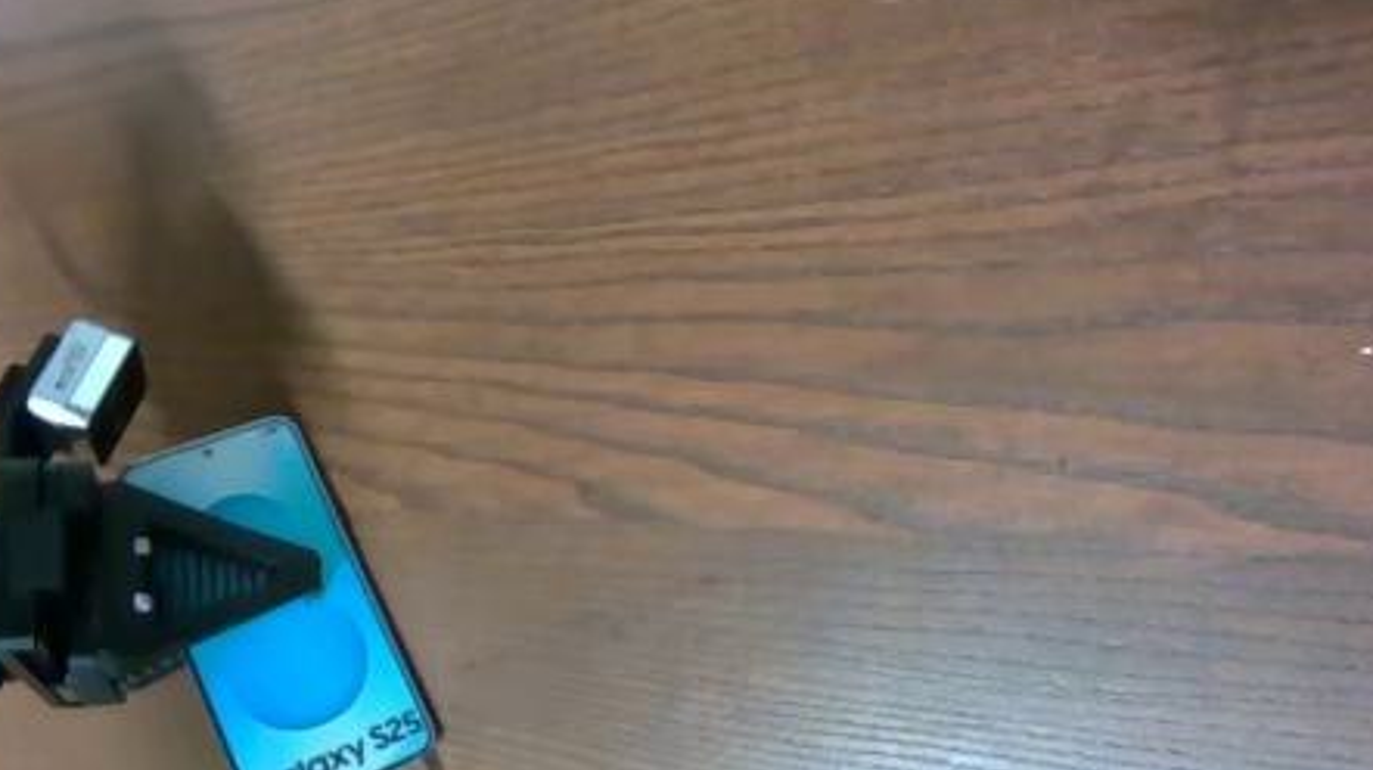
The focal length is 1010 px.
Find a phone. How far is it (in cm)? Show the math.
Position in the image: (305, 675)
Opposite edges: (191, 649), (367, 579)
Span in the image = sqrt((367 - 191)^2 + (649 - 579)^2) = 189 px
Physical span ≈ 6.7 cm
Depth = focal length * physical span / span in the image = 1010 * 6.7 / 189 = 35.8 cm
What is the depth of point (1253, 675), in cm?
23.0
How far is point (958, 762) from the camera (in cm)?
26.9
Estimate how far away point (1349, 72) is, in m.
0.211
